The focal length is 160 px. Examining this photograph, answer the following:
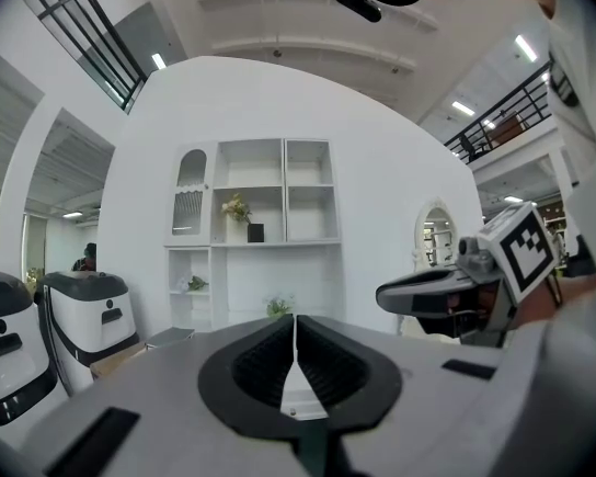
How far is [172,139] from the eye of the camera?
1075mm

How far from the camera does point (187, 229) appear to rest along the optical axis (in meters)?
0.791

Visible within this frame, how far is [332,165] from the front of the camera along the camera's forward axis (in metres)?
0.909

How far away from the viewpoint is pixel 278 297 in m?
0.748

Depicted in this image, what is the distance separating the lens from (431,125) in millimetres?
2464

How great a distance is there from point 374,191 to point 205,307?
1483 mm

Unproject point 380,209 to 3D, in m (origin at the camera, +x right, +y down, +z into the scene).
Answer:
(0.627, -0.213, 1.167)

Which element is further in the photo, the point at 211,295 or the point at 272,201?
the point at 272,201

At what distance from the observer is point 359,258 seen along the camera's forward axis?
1109mm

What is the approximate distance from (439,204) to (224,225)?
5.758 ft

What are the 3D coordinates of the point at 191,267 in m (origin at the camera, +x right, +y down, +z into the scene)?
(-0.723, 0.198, 0.996)

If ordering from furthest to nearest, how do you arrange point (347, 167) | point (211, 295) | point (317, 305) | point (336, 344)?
point (347, 167) → point (317, 305) → point (211, 295) → point (336, 344)

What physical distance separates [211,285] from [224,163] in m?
0.772

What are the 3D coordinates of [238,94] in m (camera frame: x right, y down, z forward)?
(-0.547, -1.328, 1.173)

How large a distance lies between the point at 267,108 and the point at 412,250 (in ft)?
5.536

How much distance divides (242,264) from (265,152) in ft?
2.512

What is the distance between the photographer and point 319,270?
108.3cm

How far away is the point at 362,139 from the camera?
1.226 m

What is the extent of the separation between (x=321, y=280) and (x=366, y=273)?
1.068 ft

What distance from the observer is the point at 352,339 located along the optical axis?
7.2cm

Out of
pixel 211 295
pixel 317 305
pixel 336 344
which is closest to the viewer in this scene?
pixel 336 344

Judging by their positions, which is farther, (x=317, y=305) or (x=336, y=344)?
(x=317, y=305)

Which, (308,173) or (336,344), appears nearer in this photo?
(336,344)
